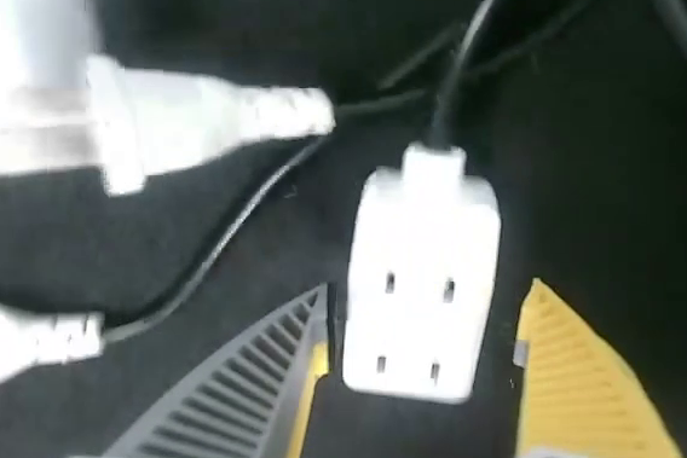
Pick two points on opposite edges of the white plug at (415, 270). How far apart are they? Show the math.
Physical size ≈ 2.8 cm
Edges: (349, 263), (493, 280)
Size in pixels = √((493 − 349)² + (280 − 263)²) = 145 px
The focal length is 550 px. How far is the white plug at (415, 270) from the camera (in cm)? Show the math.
Distance = focal length × physical size ÷ size in pixels = 550 × 2.8 ÷ 145 = 10.6 cm
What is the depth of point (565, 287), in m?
0.137
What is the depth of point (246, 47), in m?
0.111
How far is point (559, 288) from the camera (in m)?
0.137
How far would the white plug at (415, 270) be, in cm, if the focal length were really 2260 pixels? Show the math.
Distance = focal length × physical size ÷ size in pixels = 2260 × 2.8 ÷ 145 = 43.6 cm
